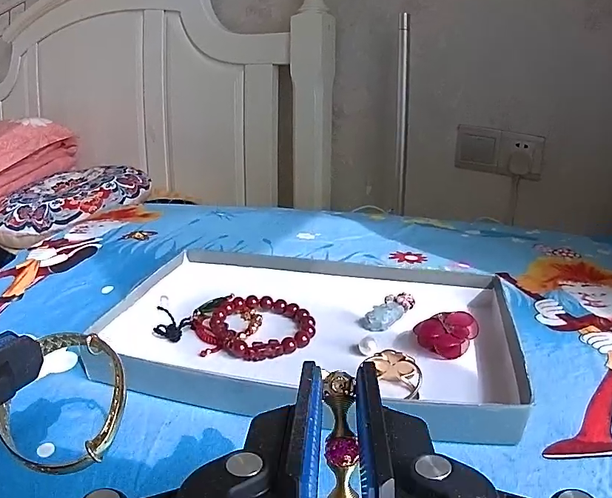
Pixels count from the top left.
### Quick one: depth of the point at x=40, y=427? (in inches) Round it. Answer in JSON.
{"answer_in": 10}

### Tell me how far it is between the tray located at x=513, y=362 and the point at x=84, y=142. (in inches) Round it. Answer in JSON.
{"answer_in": 53}

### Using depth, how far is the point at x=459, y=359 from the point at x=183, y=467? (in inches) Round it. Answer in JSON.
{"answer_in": 8}

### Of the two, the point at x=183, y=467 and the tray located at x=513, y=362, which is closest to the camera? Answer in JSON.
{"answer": "point at x=183, y=467"}

